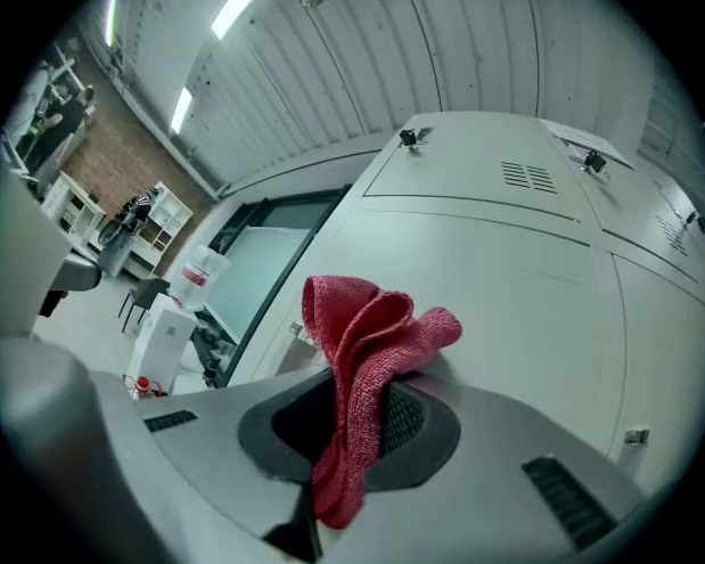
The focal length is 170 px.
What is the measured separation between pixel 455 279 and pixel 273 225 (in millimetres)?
2516

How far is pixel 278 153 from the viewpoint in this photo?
193.6 cm

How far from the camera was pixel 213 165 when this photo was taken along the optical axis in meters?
2.678

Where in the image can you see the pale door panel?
(526, 277)

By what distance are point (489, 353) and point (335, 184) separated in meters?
2.023

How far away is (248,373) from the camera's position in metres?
0.146

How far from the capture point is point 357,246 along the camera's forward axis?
0.174m

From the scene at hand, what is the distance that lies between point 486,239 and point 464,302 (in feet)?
0.208

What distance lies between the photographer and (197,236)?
8.326 feet

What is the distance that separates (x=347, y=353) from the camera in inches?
3.23

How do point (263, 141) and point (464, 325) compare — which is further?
point (263, 141)

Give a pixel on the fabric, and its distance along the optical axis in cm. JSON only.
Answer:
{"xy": [366, 345], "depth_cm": 8.2}

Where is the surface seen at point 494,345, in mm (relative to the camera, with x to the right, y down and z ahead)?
(90, 41, 87)

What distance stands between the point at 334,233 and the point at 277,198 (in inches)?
111.26

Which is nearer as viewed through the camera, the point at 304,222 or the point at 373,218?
the point at 373,218

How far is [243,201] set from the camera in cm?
297.8

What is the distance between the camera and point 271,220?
7.674ft

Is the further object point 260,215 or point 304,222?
point 260,215

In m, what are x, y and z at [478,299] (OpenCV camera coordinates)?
(0.089, 0.012, 0.105)
